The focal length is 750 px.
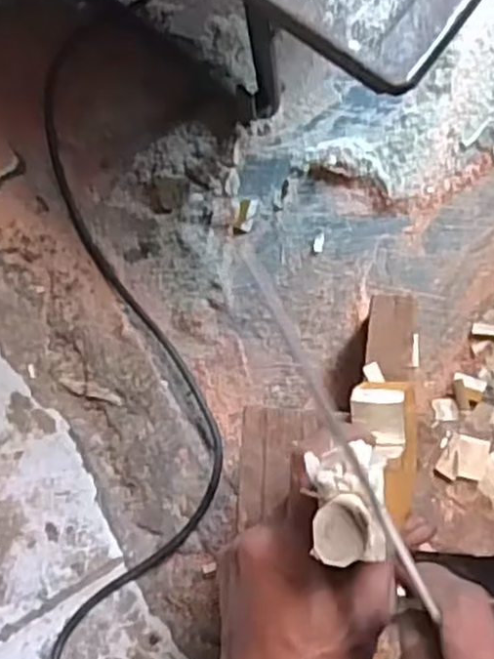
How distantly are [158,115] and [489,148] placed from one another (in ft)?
0.870

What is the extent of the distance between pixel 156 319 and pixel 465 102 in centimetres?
29.1

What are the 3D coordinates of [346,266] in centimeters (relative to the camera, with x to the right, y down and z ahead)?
(7.7, -4.8, 57.9)

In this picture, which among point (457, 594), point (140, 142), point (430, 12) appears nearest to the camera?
point (457, 594)

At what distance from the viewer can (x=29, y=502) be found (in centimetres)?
56.5

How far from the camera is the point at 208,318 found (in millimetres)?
585

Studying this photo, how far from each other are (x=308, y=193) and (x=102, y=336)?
0.638 feet

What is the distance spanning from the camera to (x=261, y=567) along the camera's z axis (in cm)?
35.7

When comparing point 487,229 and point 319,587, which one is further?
point 487,229

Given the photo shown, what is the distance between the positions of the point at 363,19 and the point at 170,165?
0.275m

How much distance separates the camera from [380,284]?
57.6cm

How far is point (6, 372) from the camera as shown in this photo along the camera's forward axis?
22.95 inches

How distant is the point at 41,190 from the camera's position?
0.609 m

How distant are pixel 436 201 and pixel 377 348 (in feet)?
0.495

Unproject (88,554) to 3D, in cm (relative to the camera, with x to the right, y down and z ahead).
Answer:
(-11.7, 16.7, 55.5)

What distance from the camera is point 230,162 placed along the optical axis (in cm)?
59.4

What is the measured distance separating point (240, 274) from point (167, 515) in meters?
0.192

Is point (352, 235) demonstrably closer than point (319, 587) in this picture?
No

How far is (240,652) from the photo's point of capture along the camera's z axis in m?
0.358

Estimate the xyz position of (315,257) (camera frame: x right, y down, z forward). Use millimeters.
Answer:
(54, -55, 581)

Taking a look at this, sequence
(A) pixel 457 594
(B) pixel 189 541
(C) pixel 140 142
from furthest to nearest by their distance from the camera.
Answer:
1. (C) pixel 140 142
2. (B) pixel 189 541
3. (A) pixel 457 594

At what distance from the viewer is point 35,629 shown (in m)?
0.549

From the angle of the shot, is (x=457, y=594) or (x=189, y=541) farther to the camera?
(x=189, y=541)
